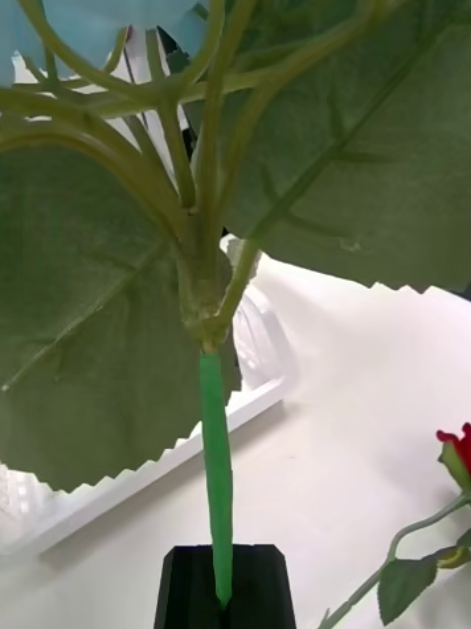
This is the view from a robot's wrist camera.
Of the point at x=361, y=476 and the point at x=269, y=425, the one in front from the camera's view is the point at x=361, y=476.
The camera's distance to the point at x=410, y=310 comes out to 62.1 centimeters.
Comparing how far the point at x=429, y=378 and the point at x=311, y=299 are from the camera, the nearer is the point at x=429, y=378.
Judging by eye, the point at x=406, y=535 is 41.7 centimeters from the camera.
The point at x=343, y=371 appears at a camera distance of 58.3 centimeters.
